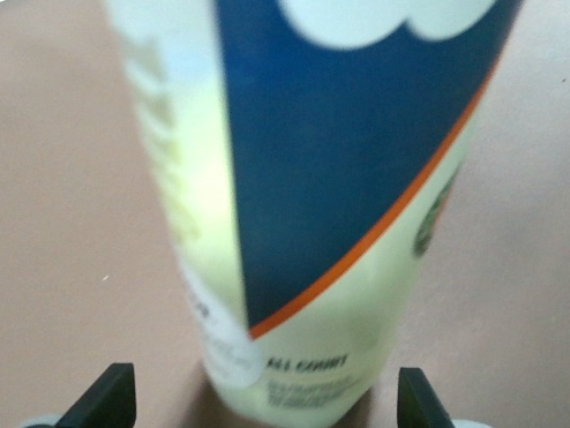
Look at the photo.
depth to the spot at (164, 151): 8.1 centimeters
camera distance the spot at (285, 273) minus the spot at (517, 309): -12.2 centimeters
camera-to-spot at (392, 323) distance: 13.7 centimeters
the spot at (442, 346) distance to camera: 20.0 centimeters
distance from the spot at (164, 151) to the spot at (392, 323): 9.1 centimeters
